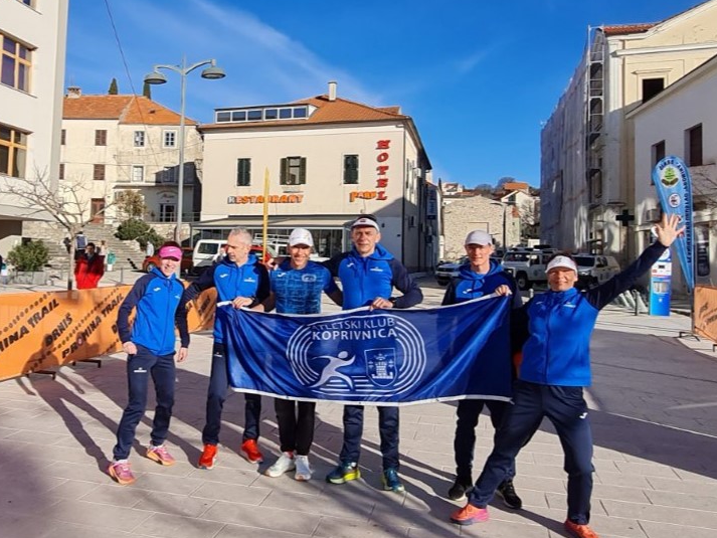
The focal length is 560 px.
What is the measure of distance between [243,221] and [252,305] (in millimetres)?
32461

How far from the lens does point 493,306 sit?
407 cm

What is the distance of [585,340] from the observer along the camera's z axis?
3.44 m

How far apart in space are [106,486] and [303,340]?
1777 millimetres

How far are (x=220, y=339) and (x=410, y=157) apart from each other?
35.7m

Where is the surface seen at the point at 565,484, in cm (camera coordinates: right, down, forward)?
(162, 168, 432)

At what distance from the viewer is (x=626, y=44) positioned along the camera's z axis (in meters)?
29.2

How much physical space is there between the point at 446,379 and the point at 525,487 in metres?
1.04

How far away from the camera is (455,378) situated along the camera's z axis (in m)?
4.16

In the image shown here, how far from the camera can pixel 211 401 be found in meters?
4.55

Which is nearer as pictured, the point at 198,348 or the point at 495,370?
the point at 495,370

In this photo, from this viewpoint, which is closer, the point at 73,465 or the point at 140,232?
the point at 73,465

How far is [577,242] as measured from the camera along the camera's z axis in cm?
3864

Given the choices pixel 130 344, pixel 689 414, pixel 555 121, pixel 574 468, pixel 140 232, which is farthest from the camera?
pixel 555 121

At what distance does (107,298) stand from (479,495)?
7.73 metres

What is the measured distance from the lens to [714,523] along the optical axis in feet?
11.9

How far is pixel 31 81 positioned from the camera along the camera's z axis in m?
22.9

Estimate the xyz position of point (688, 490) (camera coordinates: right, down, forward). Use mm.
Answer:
(2515, 1686, 4208)

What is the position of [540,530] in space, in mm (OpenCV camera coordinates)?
(1157, 1661, 3518)

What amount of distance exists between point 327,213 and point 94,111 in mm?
29190

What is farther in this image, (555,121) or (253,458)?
(555,121)

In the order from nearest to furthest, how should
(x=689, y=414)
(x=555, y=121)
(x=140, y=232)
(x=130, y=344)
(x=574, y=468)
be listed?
1. (x=574, y=468)
2. (x=130, y=344)
3. (x=689, y=414)
4. (x=140, y=232)
5. (x=555, y=121)

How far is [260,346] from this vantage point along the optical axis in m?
4.63
